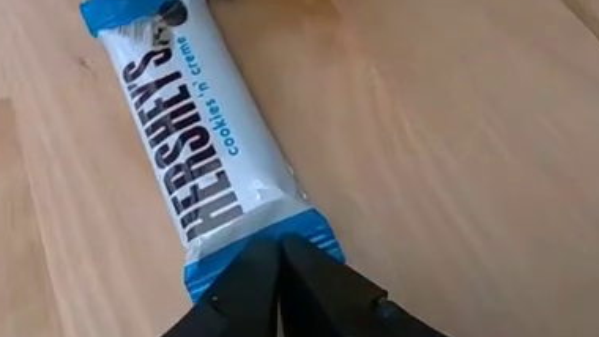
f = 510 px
Q: distance from camera to the spot at pixel <122, 14>?
(1) 13.1 centimeters
(2) 8.9 centimeters
A: (1) 13.1 centimeters
Q: distance from camera to the spot at pixel <284, 95>?
(1) 18.4 centimeters
(2) 12.8 centimeters
A: (2) 12.8 centimeters
Q: distance from camera to the spot at pixel <379, 303>?
(1) 7.4 centimeters
(2) 14.8 centimeters
(3) 29.4 centimeters
A: (1) 7.4 centimeters
Q: distance from camera to the spot at pixel <29, 251>?
(1) 54.1 centimeters
(2) 25.2 centimeters
(3) 11.8 centimeters
A: (3) 11.8 centimeters
Q: distance from camera to the spot at pixel <122, 126>?
(1) 25.3 centimeters
(2) 3.4 centimeters
(3) 13.0 centimeters
(4) 6.6 centimeters
A: (3) 13.0 centimeters
